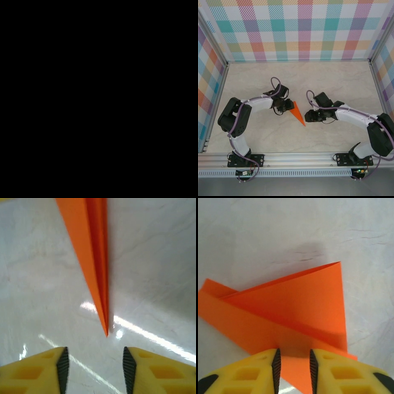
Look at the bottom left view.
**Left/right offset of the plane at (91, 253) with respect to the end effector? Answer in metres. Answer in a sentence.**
Seen from the wrist camera, the plane at (91, 253) is offset from the fingertips by 0.004 m to the left.

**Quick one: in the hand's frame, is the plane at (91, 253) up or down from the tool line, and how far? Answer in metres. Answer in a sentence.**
In the end effector frame, the vertical misalignment between the approach axis and the plane at (91, 253) is 0.037 m up.

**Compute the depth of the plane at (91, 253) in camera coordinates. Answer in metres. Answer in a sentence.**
The z-distance from the camera to the plane at (91, 253) is 0.150 m.

